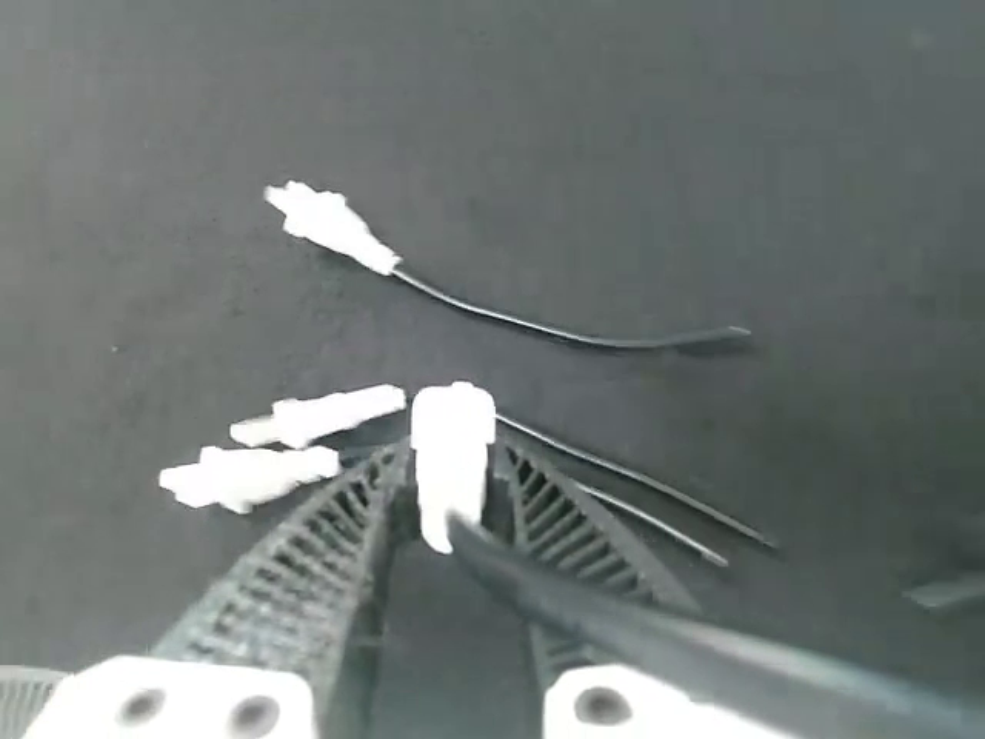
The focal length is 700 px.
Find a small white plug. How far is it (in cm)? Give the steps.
Pixel: (234, 478)
Edges: (159, 480), (314, 480)
Size in the image = 314 − 159 = 155 px
True size ≈ 5.0 cm
Depth = focal length × true size ÷ size in the image = 700 × 5.0 ÷ 155 = 22.6 cm
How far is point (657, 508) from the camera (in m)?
0.215
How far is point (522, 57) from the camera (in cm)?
27.8
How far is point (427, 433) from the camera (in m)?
0.127
